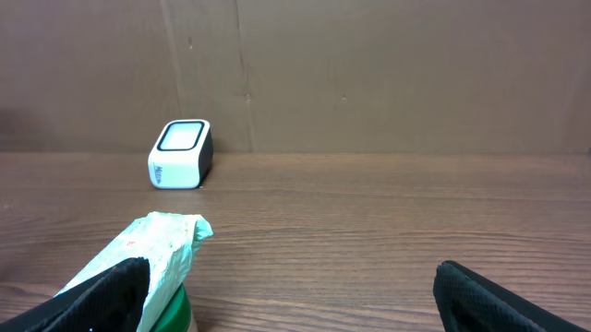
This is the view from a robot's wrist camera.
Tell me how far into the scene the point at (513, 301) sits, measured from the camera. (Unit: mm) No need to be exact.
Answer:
66 millimetres.
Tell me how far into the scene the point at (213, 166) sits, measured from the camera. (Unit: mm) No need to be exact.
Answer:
596 millimetres.
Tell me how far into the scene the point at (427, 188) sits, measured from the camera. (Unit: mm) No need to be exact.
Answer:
482 millimetres.
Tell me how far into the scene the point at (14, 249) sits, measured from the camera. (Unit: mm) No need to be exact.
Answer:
395 millimetres.
